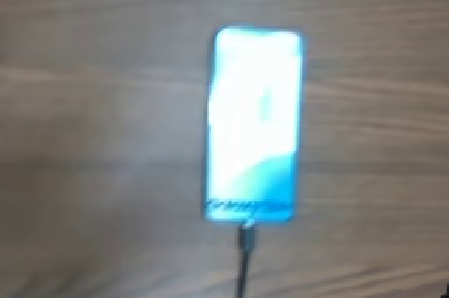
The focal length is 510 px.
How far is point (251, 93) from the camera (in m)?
0.415
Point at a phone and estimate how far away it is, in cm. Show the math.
Pixel: (254, 124)
Opposite edges: (249, 223), (258, 28)
Size in the image = √((258 - 249)² + (223 - 28)²) = 195 px
True size ≈ 16.0 cm
Depth = focal length · true size / size in the image = 510 · 16.0 / 195 = 41.8 cm
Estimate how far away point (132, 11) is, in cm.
40.6
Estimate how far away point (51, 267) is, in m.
0.393
